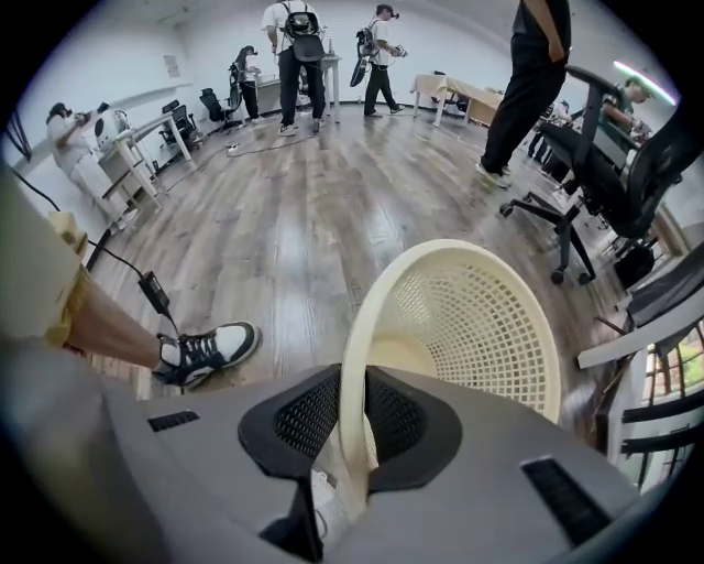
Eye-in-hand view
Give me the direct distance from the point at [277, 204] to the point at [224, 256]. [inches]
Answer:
Around 12.1 inches.
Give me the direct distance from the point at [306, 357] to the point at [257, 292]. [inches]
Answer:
Around 9.2 inches.
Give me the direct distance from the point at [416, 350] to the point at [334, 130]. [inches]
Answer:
Around 75.1 inches.
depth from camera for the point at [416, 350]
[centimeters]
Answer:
Around 18.5 centimeters.
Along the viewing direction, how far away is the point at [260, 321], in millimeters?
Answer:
Around 395 millimeters.
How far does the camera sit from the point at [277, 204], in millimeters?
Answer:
Around 639 millimeters.
